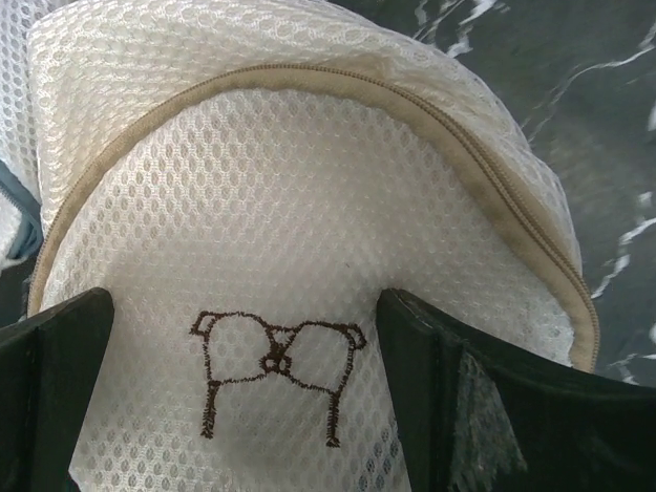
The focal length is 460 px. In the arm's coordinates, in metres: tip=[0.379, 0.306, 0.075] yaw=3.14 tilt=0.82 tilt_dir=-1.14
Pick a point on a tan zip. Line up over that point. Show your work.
Tan zip: pixel (500, 186)
Going straight down, the gripper lands at: (243, 297)
Gap right in the picture ≈ 0.072 m
Gap up in the picture ≈ 0.037 m
Picture right, in the arm's axes = (cos(yaw), sin(yaw)) = (cos(3.14), sin(3.14)) = (-1.000, 0.002)
Picture up, in the arm's axes = (-sin(yaw), cos(yaw)) = (-0.002, -1.000)
Move = gap right × picture right + gap up × picture up = 0.072 × (-1.000, 0.002) + 0.037 × (-0.002, -1.000) = (-0.072, -0.037) m
Goal = tip + move = (0.379, 0.306) + (-0.072, -0.037) = (0.307, 0.269) m
Length of the move = √((-0.072)² + (-0.037)²) = 0.081 m
Lined up already (within 0.02 m)? 0.081 ≥ 0.02, so no
